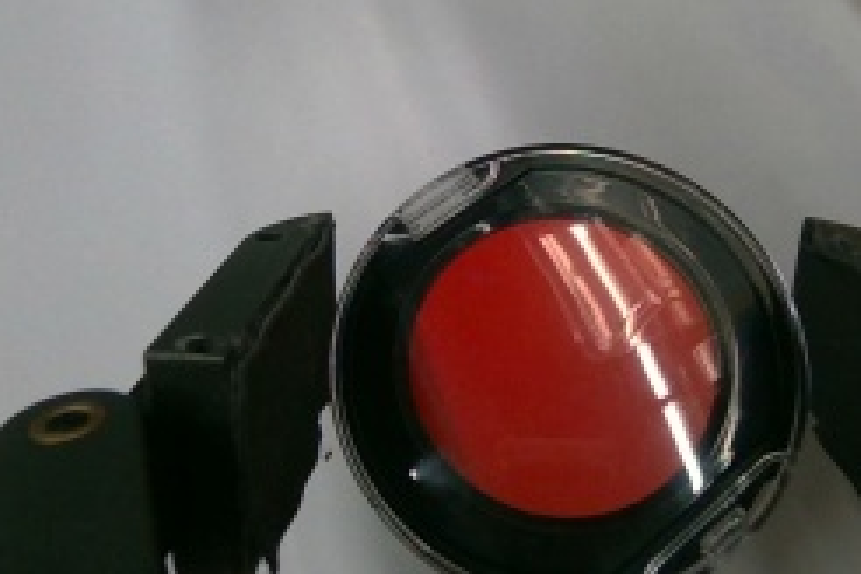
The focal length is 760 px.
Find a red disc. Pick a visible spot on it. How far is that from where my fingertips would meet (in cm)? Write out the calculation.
Where the fingertips would meet: pixel (548, 268), depth ≈ 11.2 cm
Red disc: pixel (565, 369), depth ≈ 8.2 cm
Ahead = object depth - fingertip depth = 8.2 - 11.2 = -3.0 cm
Right of the fingertips ≈ -0.1 cm
Down from the fingertips ≈ 0.9 cm
Distance = √(ahead² + right² + down²) = √((-3.0)² + (-0.1)² + 0.9²) = 3.1 cm
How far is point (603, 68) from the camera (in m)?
0.169
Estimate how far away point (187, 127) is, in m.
0.165
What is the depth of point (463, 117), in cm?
16.4
